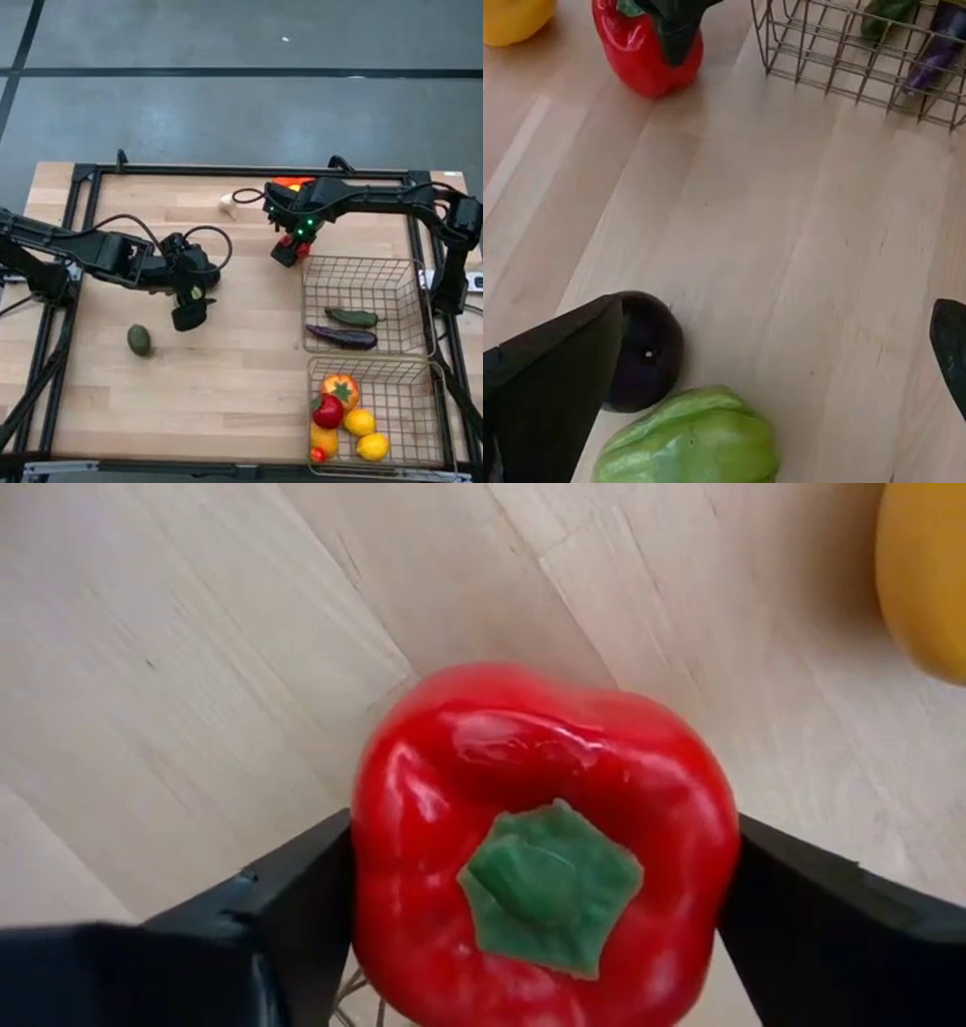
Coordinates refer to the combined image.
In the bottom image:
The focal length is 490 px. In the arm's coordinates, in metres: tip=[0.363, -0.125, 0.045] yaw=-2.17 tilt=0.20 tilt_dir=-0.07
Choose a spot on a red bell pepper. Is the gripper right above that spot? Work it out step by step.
Red bell pepper: pixel (544, 846)
Going straight down, the gripper lands at: (529, 837)
Error right in the picture: about 0.002 m
Error up in the picture: about 0.009 m
Picture right, in the arm's axes = (cos(yaw), sin(yaw)) = (cos(-2.17), sin(-2.17)) = (-0.564, -0.826)
Picture up, in the arm's axes = (-sin(yaw), cos(yaw)) = (0.826, -0.564)
Move = error right * picture right + error up * picture up = 0.002 * (-0.564, -0.826) + 0.009 * (0.826, -0.564) = (0.006, -0.007) m
Goal = tip + move = (0.363, -0.125) + (0.006, -0.007) = (0.369, -0.132) m
Length of the move = sqrt(0.006^2 + (-0.007)^2) = 0.009 m
Lined up (within 0.02 m)? 0.009 < 0.02, so yes
